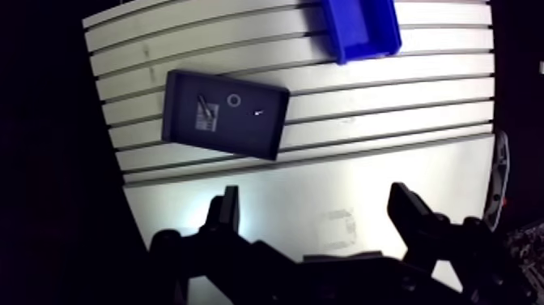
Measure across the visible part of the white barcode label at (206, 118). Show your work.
True span: about 5.0 cm
Opposite edges: (205, 131), (208, 103)
Span in the image = sqrt((208 - 205)^2 + (131 - 103)^2) = 28 px
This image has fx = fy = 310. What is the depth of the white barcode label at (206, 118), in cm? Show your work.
Depth = focal length * true span / span in the image = 310 * 5.0 / 28 = 55.4 cm
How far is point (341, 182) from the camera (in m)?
0.575
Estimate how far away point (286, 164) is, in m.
0.574
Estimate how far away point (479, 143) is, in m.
0.532
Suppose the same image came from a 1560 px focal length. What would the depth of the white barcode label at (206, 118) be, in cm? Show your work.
Depth = focal length * true span / span in the image = 1560 * 5.0 / 28 = 278.6 cm
